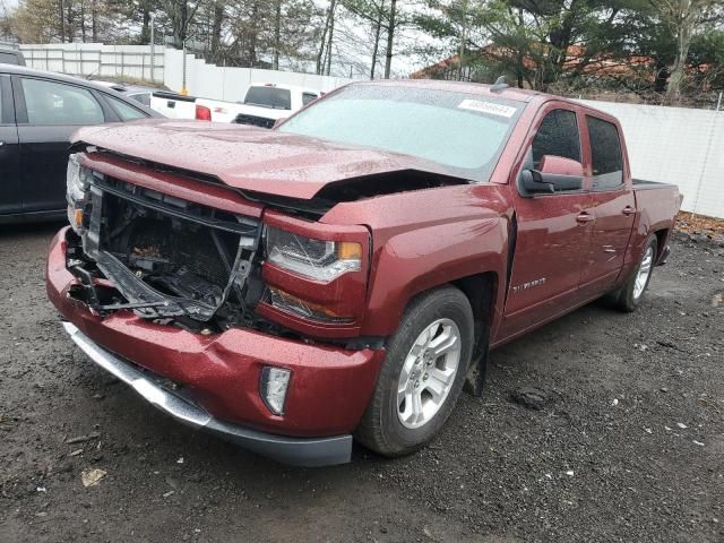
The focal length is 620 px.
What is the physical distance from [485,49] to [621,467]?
22.9m

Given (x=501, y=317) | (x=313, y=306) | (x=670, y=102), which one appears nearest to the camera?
(x=313, y=306)

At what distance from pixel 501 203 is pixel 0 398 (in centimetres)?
277

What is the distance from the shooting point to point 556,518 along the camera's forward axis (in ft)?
8.96

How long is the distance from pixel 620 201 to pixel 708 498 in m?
2.36

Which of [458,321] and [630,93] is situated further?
[630,93]

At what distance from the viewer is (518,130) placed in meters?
3.60

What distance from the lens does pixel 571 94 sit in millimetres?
20891

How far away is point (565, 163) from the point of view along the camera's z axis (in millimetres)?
3387

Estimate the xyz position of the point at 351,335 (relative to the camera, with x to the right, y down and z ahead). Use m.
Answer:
(-0.04, 0.25, 2.40)

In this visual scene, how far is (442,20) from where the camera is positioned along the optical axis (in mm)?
24766

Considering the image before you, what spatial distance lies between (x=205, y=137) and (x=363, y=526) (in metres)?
1.87

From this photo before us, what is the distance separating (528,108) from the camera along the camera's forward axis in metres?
3.76

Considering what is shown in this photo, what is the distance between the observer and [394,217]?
8.16 feet

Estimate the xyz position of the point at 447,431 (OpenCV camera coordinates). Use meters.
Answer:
(0.46, 0.87, 3.37)

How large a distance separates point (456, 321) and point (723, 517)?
1542 mm

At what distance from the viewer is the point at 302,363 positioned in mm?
2318

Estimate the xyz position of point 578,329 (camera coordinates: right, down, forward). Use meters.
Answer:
(1.91, 0.51, 5.46)

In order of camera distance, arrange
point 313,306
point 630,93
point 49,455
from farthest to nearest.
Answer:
point 630,93 → point 49,455 → point 313,306

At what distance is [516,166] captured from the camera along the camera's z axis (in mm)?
3428

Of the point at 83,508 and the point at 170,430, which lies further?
the point at 170,430

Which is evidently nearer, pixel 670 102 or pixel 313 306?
pixel 313 306

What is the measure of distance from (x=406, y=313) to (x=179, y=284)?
1.05 metres
